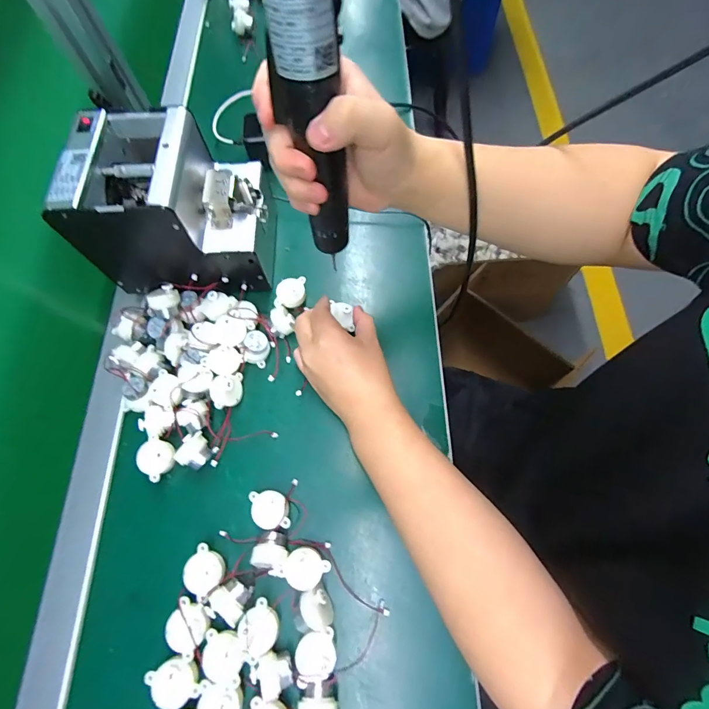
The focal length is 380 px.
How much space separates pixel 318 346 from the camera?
1.152 ft

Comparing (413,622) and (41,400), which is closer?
(413,622)

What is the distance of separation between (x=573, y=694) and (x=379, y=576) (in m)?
0.160

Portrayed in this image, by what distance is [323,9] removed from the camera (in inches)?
7.21

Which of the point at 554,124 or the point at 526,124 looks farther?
the point at 526,124

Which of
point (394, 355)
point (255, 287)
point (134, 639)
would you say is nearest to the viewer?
point (134, 639)

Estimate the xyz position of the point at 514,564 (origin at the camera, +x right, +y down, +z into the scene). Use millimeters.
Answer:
(120, 158, 285)

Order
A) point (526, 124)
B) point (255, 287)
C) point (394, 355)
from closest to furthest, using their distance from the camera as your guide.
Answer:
point (255, 287), point (394, 355), point (526, 124)

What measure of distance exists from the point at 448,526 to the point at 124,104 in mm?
566

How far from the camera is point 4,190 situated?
0.735 meters

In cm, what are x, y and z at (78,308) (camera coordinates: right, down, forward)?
(-63.3, -10.4, 86.6)

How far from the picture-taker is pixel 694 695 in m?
0.200

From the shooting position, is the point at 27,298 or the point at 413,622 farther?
the point at 27,298

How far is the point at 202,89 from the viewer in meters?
0.662

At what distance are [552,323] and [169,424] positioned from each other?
3.461ft

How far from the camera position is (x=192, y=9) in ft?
2.419

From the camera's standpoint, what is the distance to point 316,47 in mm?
196

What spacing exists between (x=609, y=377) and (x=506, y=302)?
778 millimetres

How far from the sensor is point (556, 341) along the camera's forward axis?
110.3cm

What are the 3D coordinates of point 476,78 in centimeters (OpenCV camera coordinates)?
(60.3, -135.8, 186.3)

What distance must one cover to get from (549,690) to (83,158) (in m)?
0.555

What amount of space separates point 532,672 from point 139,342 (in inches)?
17.67

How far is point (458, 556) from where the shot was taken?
0.945 ft
